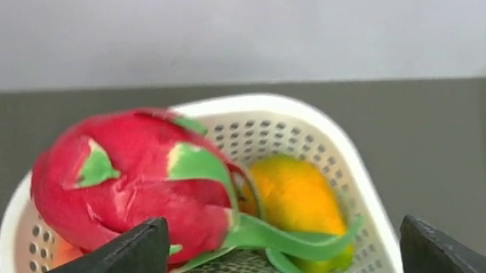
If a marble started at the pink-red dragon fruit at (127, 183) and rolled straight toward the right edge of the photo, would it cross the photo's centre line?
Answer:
Yes.
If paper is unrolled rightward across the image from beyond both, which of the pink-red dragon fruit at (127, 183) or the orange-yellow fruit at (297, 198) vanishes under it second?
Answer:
The orange-yellow fruit.
